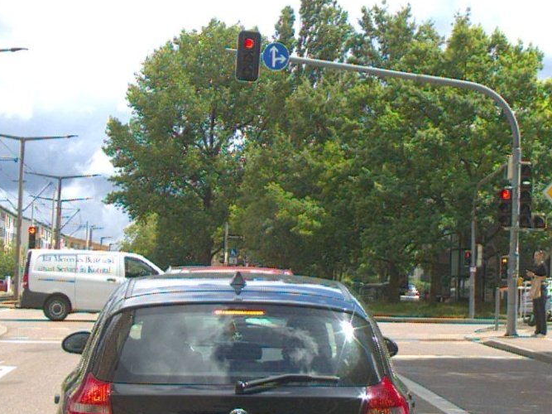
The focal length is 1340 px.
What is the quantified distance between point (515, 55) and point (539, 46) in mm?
1197

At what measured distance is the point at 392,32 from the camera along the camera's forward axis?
7439cm

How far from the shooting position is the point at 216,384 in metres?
5.26

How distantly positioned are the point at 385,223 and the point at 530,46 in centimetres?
1076

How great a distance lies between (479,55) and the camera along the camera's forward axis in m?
59.7

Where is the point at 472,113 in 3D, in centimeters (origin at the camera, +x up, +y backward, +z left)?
(380, -5721, -835)

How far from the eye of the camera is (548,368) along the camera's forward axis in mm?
20594

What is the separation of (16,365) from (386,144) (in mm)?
40722

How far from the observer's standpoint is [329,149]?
66573mm

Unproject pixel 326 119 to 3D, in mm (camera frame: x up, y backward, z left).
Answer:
(4284, -69298, -2587)

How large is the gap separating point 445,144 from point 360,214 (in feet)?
22.1

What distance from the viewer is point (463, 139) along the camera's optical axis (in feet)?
190

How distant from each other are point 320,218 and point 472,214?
999 cm

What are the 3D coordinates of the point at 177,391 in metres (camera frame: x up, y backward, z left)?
(-0.69, -5.21, 0.39)

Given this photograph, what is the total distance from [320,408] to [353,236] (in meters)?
62.4

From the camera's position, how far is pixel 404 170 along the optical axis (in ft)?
191

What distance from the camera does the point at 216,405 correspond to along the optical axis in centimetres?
524

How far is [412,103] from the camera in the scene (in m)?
57.7
